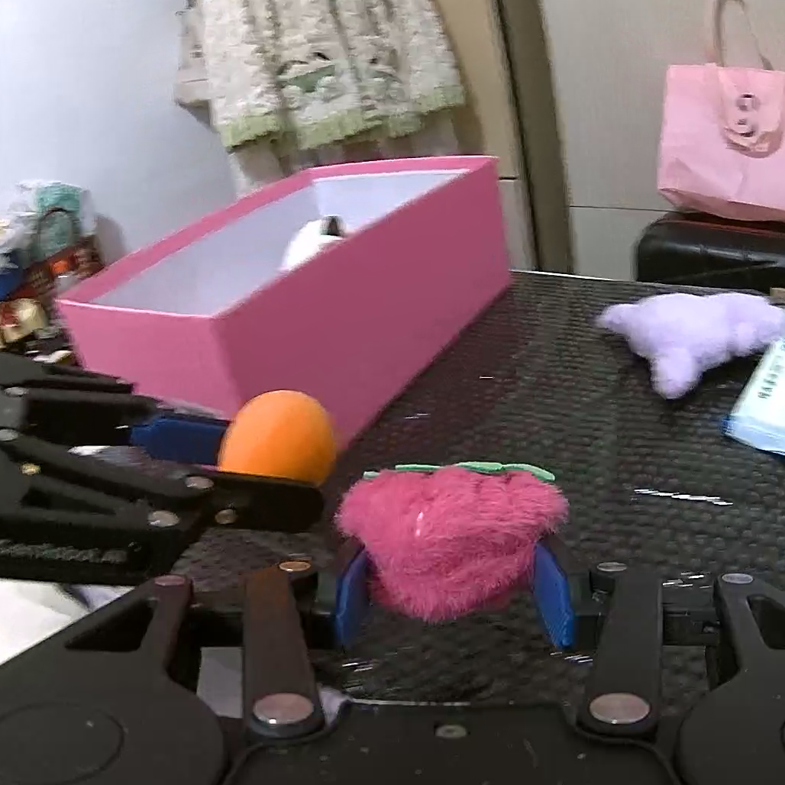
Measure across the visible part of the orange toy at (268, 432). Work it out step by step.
True size ~ 3.9 cm
Edge pixels: (228, 426), (335, 442)
Apparent size = sqrt((335 - 228)**2 + (442 - 426)**2) = 108 px
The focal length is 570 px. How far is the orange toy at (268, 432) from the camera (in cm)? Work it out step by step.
Distance from the camera = focal length * true size / apparent size = 570 * 3.9 / 108 = 20.6 cm
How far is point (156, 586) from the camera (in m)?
0.09
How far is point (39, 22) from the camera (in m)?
0.90
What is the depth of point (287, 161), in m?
1.05
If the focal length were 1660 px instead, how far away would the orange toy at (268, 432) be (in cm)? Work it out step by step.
Distance from the camera = focal length * true size / apparent size = 1660 * 3.9 / 108 = 59.9 cm
